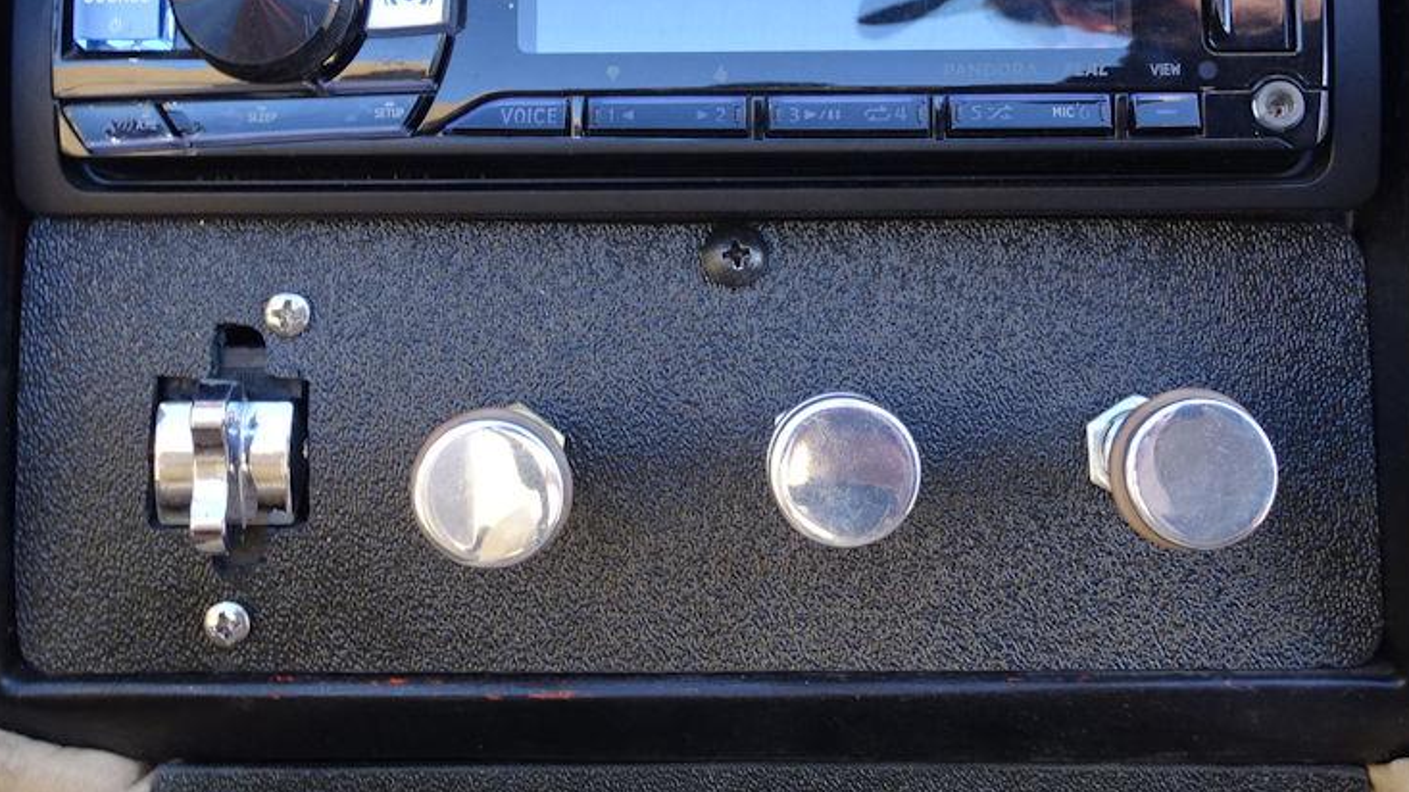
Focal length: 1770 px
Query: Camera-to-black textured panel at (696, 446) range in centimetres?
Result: 24.8
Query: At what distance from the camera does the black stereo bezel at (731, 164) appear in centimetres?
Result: 24.2
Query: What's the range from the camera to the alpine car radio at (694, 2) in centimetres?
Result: 23.9
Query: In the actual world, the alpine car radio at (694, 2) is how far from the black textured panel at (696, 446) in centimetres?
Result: 6.2
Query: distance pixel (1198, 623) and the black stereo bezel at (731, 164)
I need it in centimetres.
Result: 9.3
